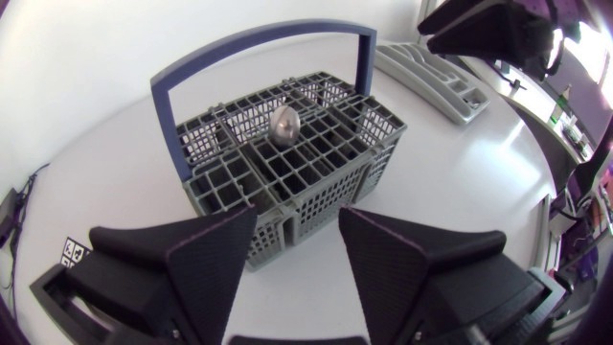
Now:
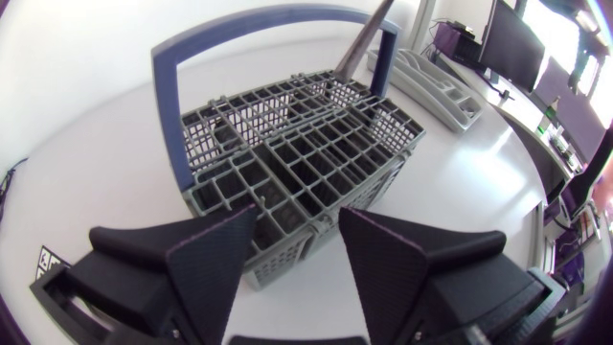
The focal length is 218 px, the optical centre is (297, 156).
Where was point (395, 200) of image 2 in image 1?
[388, 194]
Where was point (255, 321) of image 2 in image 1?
[250, 301]
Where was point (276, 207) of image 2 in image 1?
[252, 194]
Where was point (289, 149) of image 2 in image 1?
[269, 147]
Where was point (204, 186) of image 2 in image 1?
[199, 178]
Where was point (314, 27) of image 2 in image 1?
hidden
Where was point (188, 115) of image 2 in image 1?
[191, 121]
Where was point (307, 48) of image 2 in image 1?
[312, 48]
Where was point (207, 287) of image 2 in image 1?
on the gripper
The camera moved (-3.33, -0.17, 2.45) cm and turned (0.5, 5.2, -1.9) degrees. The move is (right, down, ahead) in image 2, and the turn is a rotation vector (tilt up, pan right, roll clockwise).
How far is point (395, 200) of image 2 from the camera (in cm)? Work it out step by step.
In image 1: (388, 194)
Lens distortion: too large to triangulate
Depth ≈ 27.9 cm
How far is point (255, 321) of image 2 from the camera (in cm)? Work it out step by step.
In image 1: (250, 301)
Lens distortion: too large to triangulate
Depth ≈ 16.4 cm
